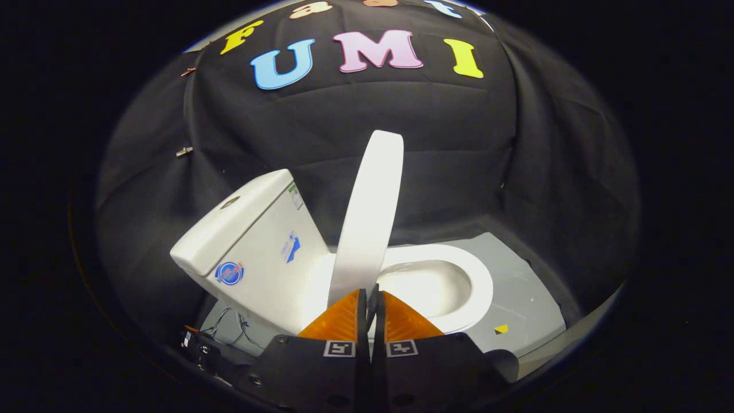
How far apart are the cistern at (258, 241) and the spot at pixel (326, 214) in real space, point to point? I need it in inches. Write numbers in words.
Answer:
Twenty-six inches
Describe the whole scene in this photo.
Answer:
A wide-angle camera looks over a two-fingered gripper at a white toilet with a raised white panel above its bowl. Dark fabric hangs behind it, decorated with large colourful letters, and the floor beneath is grey.
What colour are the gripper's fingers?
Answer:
The gripper's fingers are orange.
Could you estimate how far the cistern at (258, 241) is from the camera? I need it in inches. Write numbers in words.
Answer:
Eleven inches
Can you tell how far the spot at pixel (412, 180) is from the camera? I need it in inches. Write numbers in words.
Answer:
Thirty-three inches
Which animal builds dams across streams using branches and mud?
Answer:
The beaver builds dams using branches and mud.
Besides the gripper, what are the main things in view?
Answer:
There is a white toilet with a raised panel, dark hanging fabric, large colourful letters, a grey floor surface and some cables.
